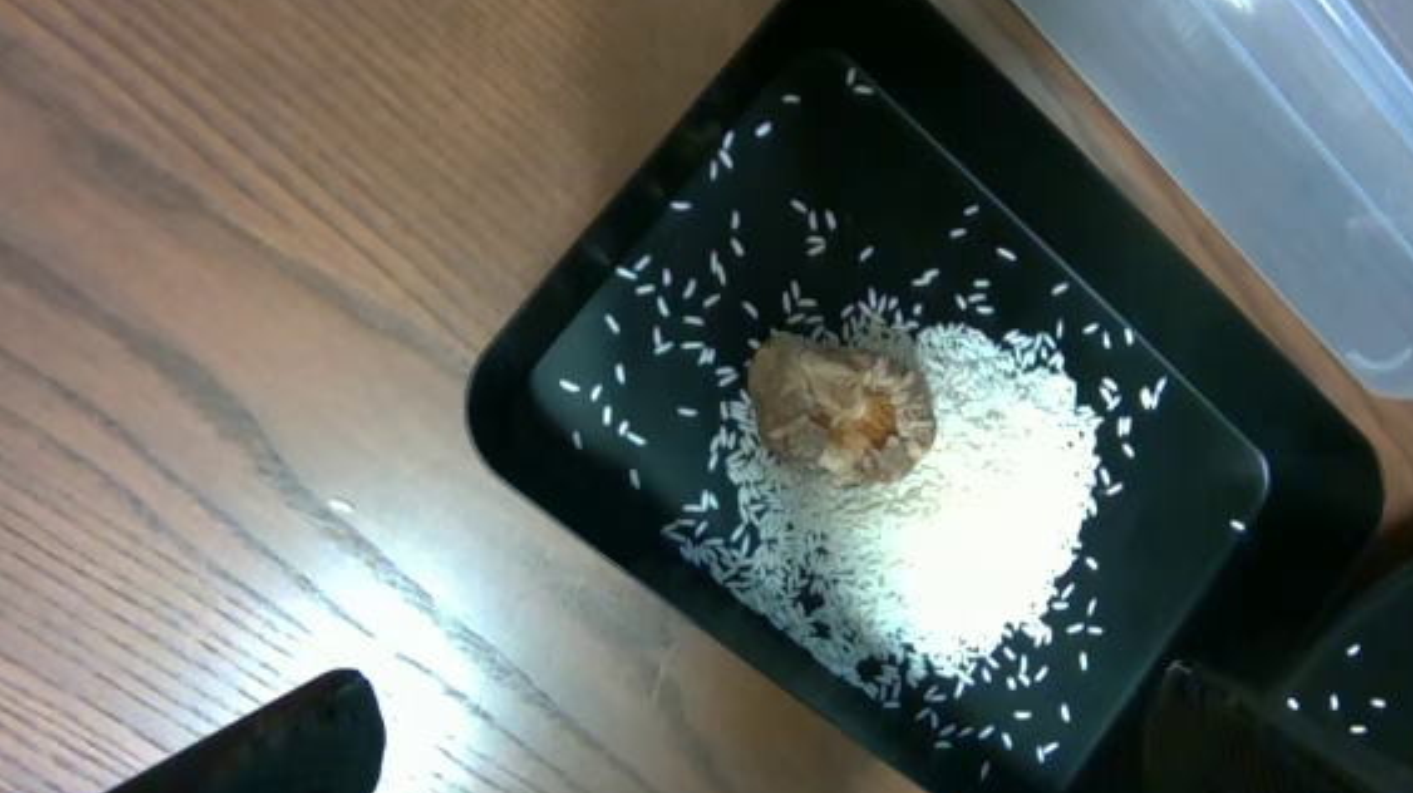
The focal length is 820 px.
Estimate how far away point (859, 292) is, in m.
0.281
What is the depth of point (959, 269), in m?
0.289
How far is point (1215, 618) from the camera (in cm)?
31.5
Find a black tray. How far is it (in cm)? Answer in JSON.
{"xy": [902, 141], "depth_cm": 28.3}
